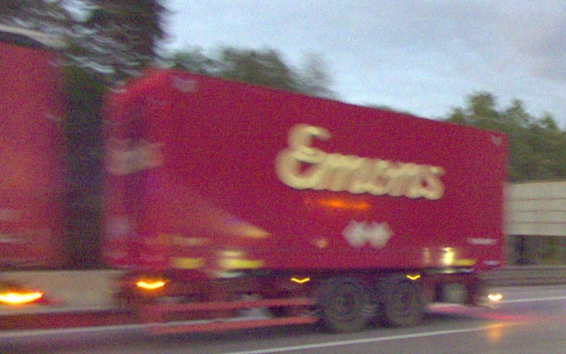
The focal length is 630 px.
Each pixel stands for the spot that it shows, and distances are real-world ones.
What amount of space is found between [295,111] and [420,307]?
4.35 m

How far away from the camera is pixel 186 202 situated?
10.1m

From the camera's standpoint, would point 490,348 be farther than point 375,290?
No

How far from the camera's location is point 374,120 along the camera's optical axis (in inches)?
450

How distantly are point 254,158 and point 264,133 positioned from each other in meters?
0.43

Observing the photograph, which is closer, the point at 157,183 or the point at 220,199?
the point at 220,199

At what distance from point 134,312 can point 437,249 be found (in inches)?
220

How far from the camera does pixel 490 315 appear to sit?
13349 millimetres

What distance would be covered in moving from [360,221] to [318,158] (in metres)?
1.33

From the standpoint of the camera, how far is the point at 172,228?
34.9ft

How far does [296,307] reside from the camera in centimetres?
1250

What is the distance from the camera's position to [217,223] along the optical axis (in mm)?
9819

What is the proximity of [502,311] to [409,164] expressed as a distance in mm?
4981

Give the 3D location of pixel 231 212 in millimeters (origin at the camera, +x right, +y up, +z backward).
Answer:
(-750, -525, -9939)

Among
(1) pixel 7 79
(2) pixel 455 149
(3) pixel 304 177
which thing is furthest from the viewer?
(2) pixel 455 149

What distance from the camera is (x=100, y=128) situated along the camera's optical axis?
9.12 m

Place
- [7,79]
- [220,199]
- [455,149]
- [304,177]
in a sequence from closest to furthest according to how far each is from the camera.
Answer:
[7,79] < [220,199] < [304,177] < [455,149]

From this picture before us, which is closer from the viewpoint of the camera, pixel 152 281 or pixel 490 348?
pixel 490 348

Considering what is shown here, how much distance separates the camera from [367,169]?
444 inches

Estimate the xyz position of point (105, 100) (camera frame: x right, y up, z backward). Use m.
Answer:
(-2.32, 0.94, -9.20)

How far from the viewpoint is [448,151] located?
40.4ft

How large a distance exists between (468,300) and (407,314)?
198 cm

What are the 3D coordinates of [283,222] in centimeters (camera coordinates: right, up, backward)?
(3, -71, -1038)
